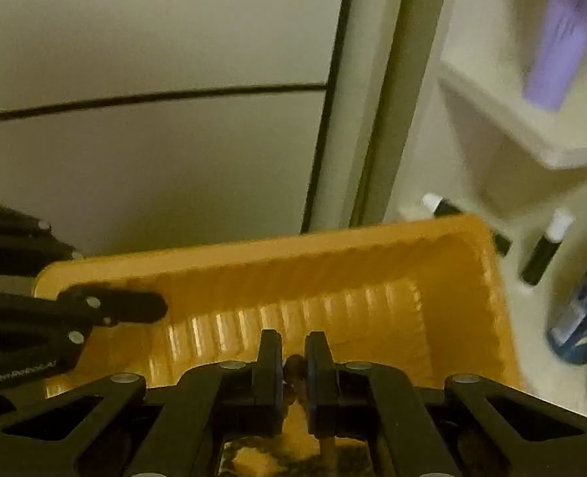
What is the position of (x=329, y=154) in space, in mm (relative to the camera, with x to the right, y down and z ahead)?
(45, -106, 616)

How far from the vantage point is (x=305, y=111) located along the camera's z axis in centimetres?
57.6

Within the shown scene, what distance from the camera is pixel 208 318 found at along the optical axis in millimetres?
293

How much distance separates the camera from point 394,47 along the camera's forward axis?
0.500 meters

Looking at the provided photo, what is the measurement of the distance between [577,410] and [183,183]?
0.479 metres

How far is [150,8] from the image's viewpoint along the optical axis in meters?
0.428

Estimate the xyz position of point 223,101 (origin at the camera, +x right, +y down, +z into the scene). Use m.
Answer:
(-0.078, -0.152, 0.528)

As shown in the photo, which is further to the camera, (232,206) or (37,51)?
(232,206)

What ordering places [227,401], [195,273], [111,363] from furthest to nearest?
1. [111,363]
2. [195,273]
3. [227,401]

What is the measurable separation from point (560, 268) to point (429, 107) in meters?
0.158

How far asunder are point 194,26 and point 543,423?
481 mm

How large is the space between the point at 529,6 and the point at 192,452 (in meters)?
0.367

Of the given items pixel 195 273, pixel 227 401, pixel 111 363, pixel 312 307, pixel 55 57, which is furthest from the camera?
pixel 55 57

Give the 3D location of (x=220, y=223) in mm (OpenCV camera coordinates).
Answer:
(-96, -20, 644)

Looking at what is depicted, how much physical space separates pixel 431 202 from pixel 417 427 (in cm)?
33.6

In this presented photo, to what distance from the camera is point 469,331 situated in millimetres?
302

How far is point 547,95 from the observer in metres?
0.277

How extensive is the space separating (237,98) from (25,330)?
16.13 inches

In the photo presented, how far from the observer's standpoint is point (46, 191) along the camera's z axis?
51.1 cm

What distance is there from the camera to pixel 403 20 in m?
0.476

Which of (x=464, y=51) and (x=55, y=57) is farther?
(x=55, y=57)

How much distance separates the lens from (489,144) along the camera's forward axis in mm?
390
